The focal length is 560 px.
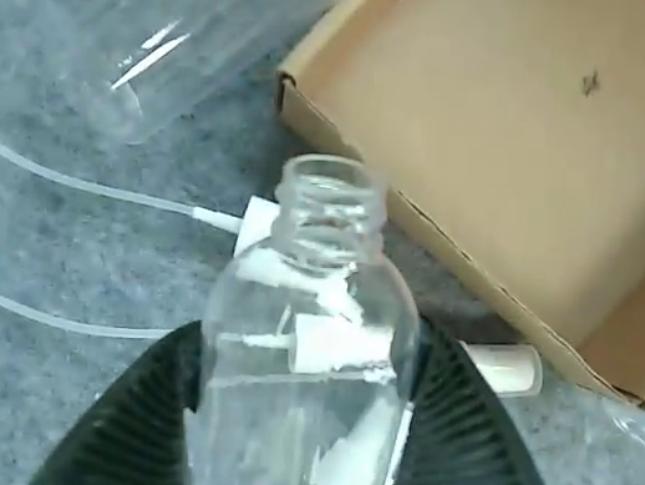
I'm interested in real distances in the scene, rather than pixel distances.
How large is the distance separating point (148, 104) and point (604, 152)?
0.172 meters

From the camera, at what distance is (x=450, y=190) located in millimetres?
208

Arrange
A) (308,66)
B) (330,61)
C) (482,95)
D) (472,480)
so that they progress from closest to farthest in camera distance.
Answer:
(472,480) < (308,66) < (330,61) < (482,95)

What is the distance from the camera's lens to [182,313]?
0.644 ft

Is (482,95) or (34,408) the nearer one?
(34,408)

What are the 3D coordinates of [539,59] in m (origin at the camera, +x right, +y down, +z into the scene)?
(0.084, -0.070, 0.215)

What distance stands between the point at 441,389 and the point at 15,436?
15.4cm

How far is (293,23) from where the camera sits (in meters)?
0.207

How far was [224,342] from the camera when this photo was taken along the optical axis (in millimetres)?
113

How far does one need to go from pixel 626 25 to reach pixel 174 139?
0.180 meters

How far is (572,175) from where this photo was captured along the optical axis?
21.4cm

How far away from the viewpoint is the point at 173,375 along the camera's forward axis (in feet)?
0.349

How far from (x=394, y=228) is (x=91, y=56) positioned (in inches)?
4.89

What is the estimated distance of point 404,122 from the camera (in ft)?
0.682

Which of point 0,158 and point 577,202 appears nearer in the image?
point 0,158

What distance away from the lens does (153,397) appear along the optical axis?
9.9cm

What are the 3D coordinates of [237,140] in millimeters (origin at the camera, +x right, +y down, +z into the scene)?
(-31, -37, 202)

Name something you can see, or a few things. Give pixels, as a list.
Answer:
- clear bottle (304,339)
